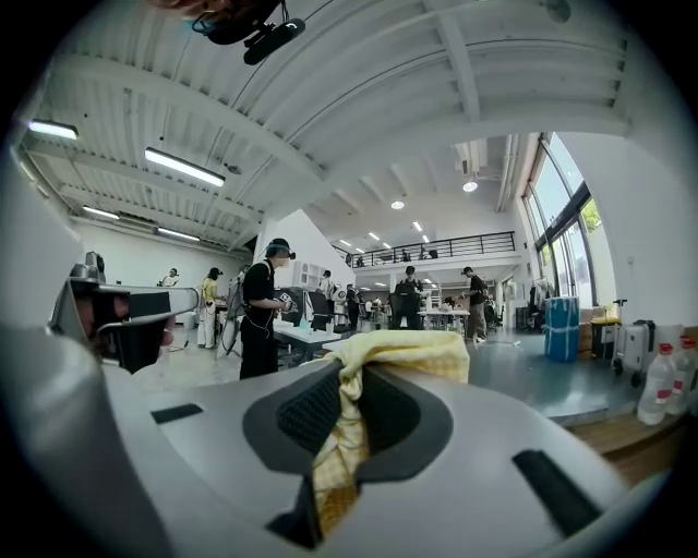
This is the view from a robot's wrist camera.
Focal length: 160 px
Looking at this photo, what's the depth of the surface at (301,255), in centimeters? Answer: 457.7 cm
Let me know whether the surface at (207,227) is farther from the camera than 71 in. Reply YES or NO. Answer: YES
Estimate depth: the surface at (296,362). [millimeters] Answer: 1801 mm
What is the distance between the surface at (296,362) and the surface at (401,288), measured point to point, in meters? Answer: 1.882 m
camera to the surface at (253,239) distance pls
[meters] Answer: 4.275 m
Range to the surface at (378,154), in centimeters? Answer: 159.7 cm
